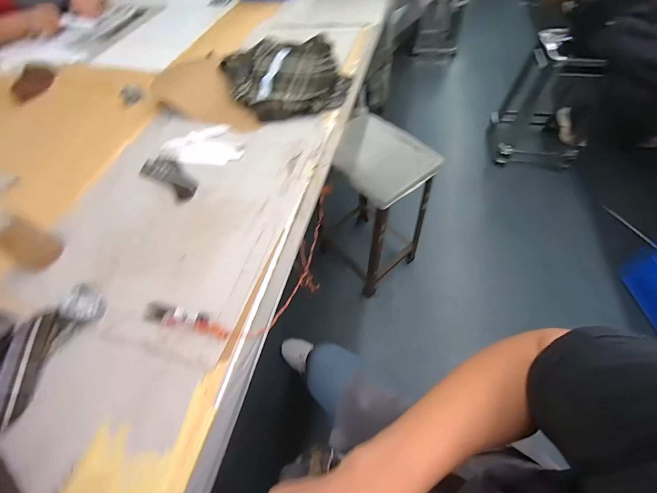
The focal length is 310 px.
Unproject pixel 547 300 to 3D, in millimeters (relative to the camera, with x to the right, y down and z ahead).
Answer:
(1082, 265, 1511)

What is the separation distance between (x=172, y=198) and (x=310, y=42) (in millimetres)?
560

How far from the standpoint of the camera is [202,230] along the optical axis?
1.797ft

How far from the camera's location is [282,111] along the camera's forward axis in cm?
68.7

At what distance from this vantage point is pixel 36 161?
70.4 cm

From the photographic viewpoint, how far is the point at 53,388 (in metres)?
0.399

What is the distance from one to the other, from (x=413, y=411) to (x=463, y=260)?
5.793 ft

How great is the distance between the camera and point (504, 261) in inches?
65.38

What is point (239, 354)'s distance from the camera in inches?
16.06

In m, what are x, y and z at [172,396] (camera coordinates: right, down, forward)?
(-0.196, 0.189, 0.385)

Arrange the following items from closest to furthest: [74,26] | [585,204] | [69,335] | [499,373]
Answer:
[499,373]
[69,335]
[74,26]
[585,204]

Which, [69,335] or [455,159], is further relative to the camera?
[455,159]

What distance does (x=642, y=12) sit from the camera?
103.9 cm

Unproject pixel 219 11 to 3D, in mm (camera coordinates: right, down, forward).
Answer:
(-393, -848, 1106)

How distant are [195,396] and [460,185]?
1.764m

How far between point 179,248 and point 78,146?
502 mm

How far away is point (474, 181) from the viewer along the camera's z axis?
65.36 inches

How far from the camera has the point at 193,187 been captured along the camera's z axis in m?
0.603

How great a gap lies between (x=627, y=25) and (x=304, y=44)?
1.202 meters

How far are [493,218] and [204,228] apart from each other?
155.7cm

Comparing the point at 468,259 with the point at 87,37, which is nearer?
the point at 87,37

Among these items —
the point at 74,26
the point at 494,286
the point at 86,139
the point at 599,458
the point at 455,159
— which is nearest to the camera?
the point at 599,458

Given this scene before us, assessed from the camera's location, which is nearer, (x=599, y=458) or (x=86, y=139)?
(x=599, y=458)
